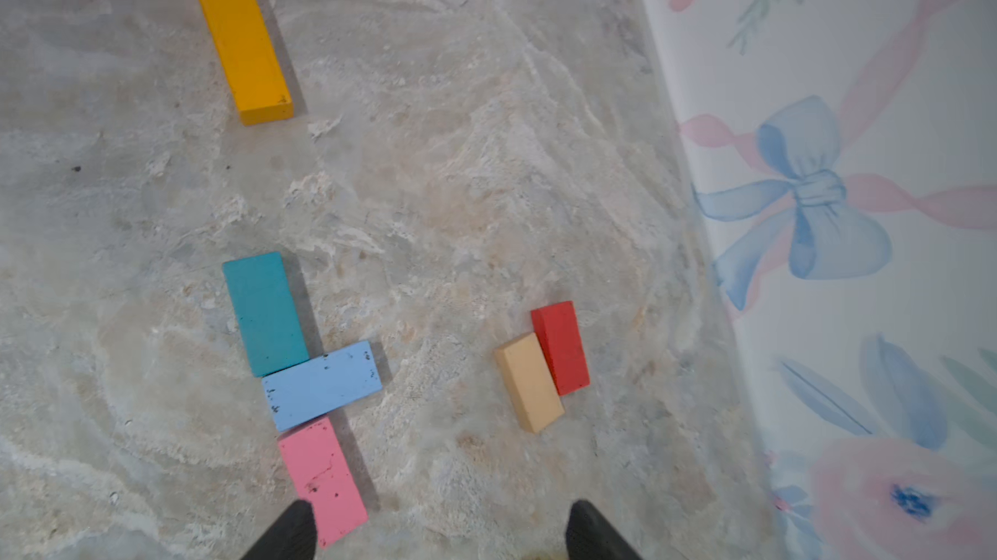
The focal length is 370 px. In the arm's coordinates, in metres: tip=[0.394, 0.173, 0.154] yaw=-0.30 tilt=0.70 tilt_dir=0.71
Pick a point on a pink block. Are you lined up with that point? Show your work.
Pink block: pixel (311, 451)
Going straight down, the gripper lands at: (352, 425)
Error right in the picture: about -0.023 m
Error up in the picture: about -0.009 m
Picture right, in the arm's axes = (cos(yaw), sin(yaw)) = (cos(-0.30), sin(-0.30)) = (0.955, -0.296)
Picture up, in the arm's axes = (-sin(yaw), cos(yaw)) = (0.296, 0.955)
Move = error right * picture right + error up * picture up = -0.023 * (0.955, -0.296) + (-0.009) * (0.296, 0.955) = (-0.025, -0.002) m
New position = tip + move = (0.394, 0.173) + (-0.025, -0.002) = (0.369, 0.171) m
Length of the move = sqrt((-0.025)^2 + (-0.002)^2) = 0.025 m
Lined up (within 0.02 m)? 0.025 >= 0.02, so no
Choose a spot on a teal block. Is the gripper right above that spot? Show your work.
Teal block: pixel (256, 281)
Going straight down, the gripper lands at: (352, 425)
Error right in the picture: about -0.055 m
Error up in the picture: about 0.076 m
Picture right, in the arm's axes = (cos(yaw), sin(yaw)) = (cos(-0.30), sin(-0.30)) = (0.955, -0.296)
Picture up, in the arm's axes = (-sin(yaw), cos(yaw)) = (0.296, 0.955)
Move = error right * picture right + error up * picture up = -0.055 * (0.955, -0.296) + 0.076 * (0.296, 0.955) = (-0.030, 0.089) m
New position = tip + move = (0.394, 0.173) + (-0.030, 0.089) = (0.364, 0.262) m
Length of the move = sqrt((-0.030)^2 + 0.089^2) = 0.094 m
Lined up (within 0.02 m)? 0.094 >= 0.02, so no
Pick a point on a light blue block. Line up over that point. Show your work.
Light blue block: pixel (337, 377)
Going straight down, the gripper lands at: (352, 425)
Error right in the picture: about -0.012 m
Error up in the picture: about 0.028 m
Picture right, in the arm's axes = (cos(yaw), sin(yaw)) = (cos(-0.30), sin(-0.30)) = (0.955, -0.296)
Picture up, in the arm's axes = (-sin(yaw), cos(yaw)) = (0.296, 0.955)
Move = error right * picture right + error up * picture up = -0.012 * (0.955, -0.296) + 0.028 * (0.296, 0.955) = (-0.003, 0.030) m
New position = tip + move = (0.394, 0.173) + (-0.003, 0.030) = (0.391, 0.203) m
Length of the move = sqrt((-0.003)^2 + 0.030^2) = 0.030 m
Already lined up (within 0.02 m)? 0.030 >= 0.02, so no
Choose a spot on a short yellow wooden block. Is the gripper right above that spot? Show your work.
Short yellow wooden block: pixel (522, 361)
Going straight down, the gripper lands at: (352, 425)
Error right in the picture: about 0.111 m
Error up in the picture: about 0.036 m
Picture right, in the arm's axes = (cos(yaw), sin(yaw)) = (cos(-0.30), sin(-0.30)) = (0.955, -0.296)
Picture up, in the arm's axes = (-sin(yaw), cos(yaw)) = (0.296, 0.955)
Move = error right * picture right + error up * picture up = 0.111 * (0.955, -0.296) + 0.036 * (0.296, 0.955) = (0.117, 0.002) m
New position = tip + move = (0.394, 0.173) + (0.117, 0.002) = (0.511, 0.175) m
Length of the move = sqrt(0.117^2 + 0.002^2) = 0.117 m
Lined up (within 0.02 m)? 0.117 >= 0.02, so no
